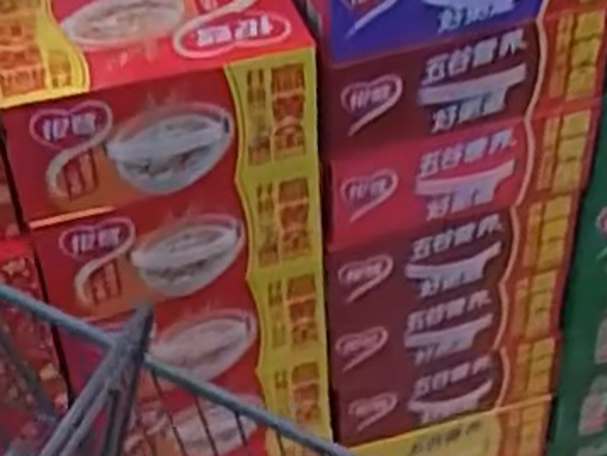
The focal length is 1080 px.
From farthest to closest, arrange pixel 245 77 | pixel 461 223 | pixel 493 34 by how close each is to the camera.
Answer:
pixel 461 223 > pixel 493 34 > pixel 245 77

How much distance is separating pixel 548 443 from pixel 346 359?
329mm

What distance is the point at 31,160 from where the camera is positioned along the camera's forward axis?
89.9 cm

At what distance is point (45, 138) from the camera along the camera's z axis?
34.60 inches

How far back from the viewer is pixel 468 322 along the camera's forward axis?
121.2 centimetres

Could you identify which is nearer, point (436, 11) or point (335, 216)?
point (436, 11)

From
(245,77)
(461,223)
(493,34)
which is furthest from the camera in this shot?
(461,223)

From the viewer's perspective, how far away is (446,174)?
1.070 metres

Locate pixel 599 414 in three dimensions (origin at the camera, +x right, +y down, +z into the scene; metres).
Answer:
(0.359, 0.228, 1.366)

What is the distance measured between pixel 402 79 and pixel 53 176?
1.062ft

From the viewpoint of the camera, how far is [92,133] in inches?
35.05

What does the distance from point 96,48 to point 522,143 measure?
1.397 ft

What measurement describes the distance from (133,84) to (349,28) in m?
0.194

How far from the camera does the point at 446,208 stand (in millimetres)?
1095

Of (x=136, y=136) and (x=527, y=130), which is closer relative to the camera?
(x=136, y=136)

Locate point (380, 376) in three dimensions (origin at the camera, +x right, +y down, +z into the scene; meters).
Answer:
(0.084, 0.165, 1.214)

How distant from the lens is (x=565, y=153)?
3.602 ft

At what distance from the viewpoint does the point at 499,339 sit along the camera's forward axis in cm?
124.2

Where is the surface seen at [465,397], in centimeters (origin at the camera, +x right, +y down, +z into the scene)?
(18.6, 19.6, 127.8)

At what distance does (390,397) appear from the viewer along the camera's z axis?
1.232 metres

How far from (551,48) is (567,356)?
41.4cm

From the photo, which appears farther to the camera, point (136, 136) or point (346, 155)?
point (346, 155)

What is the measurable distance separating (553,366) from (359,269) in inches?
12.67
